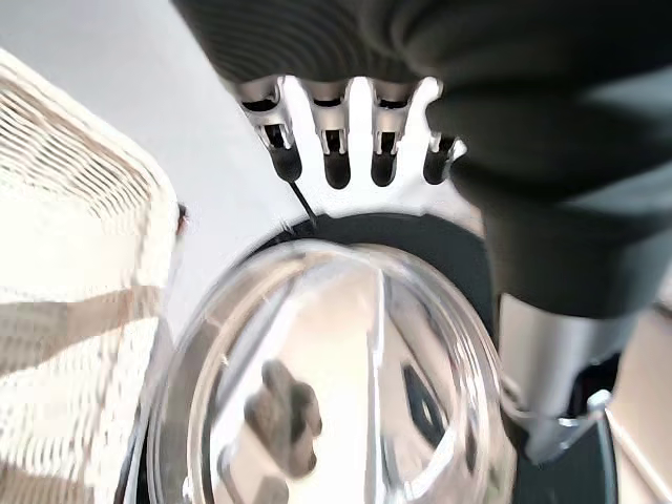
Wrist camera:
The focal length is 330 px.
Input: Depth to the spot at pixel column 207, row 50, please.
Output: About 83 millimeters
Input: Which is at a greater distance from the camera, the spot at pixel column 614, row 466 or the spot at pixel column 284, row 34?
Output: The spot at pixel column 614, row 466
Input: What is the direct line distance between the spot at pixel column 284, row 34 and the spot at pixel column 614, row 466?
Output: About 254 millimeters
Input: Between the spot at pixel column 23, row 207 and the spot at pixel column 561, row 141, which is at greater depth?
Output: The spot at pixel column 23, row 207
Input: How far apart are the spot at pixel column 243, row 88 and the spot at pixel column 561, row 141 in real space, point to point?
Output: About 88 millimeters
